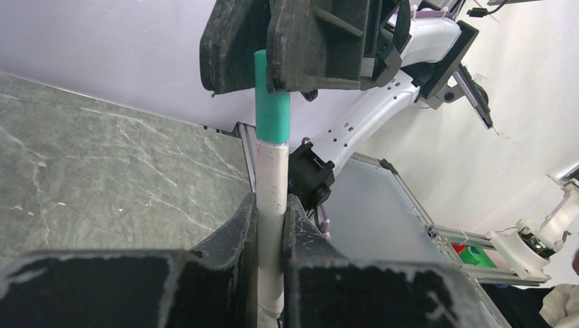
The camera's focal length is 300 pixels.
how far between the pen @ column 271, row 170 and point column 336, row 40
2.6 inches
how far between point column 224, row 99 and point column 427, row 174
45.1 inches
how far between point column 151, row 234 and point column 148, row 113
11.7 inches
how far between point column 285, row 59 and point column 371, row 180
32.9 inches
Depth reading at point column 336, row 40?
5.0 inches
closer one? point column 224, row 99 / the pen @ column 271, row 170
the pen @ column 271, row 170
How far into the scene is point column 371, row 180, counting from the camera?
34.0 inches
